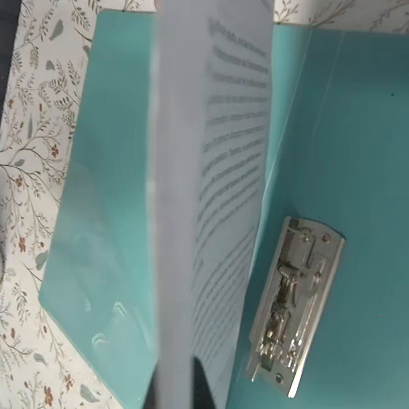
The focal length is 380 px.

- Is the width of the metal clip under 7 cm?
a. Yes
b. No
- a.
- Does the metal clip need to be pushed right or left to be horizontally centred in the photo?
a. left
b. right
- a.
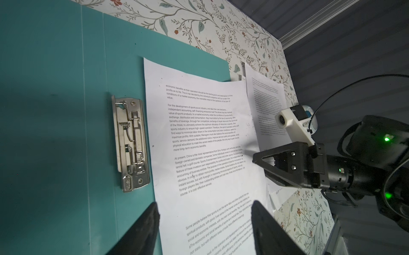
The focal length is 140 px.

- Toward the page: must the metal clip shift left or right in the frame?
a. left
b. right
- b.
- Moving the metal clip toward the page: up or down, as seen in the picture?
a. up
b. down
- b.
